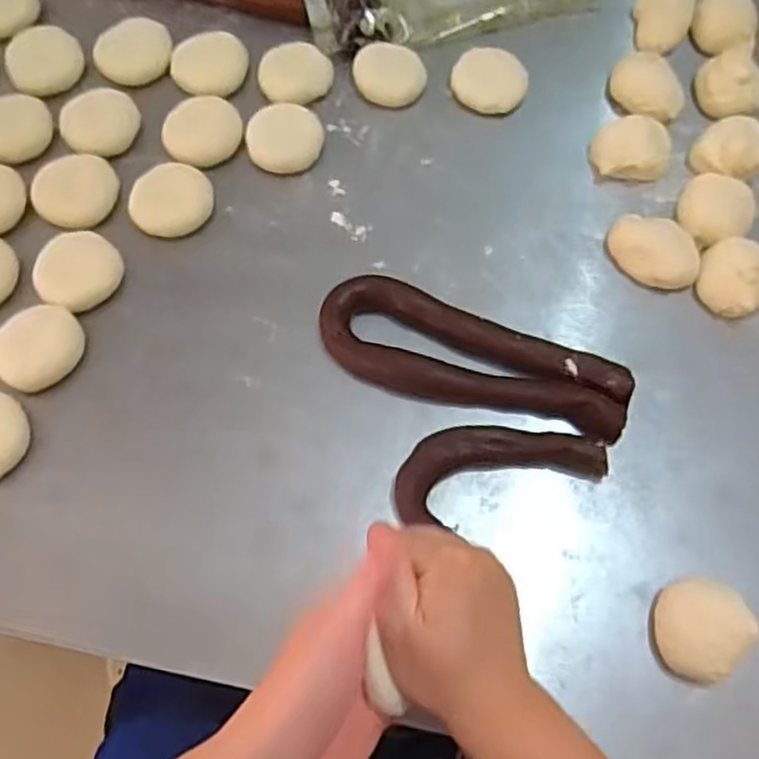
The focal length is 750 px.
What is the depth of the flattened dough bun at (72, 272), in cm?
61.1
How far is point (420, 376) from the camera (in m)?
0.573
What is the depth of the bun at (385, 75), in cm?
69.8
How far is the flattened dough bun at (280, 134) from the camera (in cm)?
66.7
